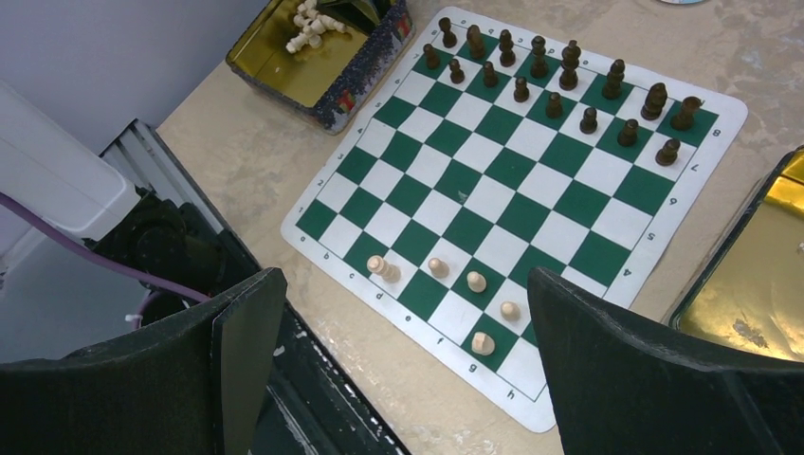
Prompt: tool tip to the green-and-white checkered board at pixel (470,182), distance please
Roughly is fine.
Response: The distance from the fingertips to the green-and-white checkered board is 271 mm.

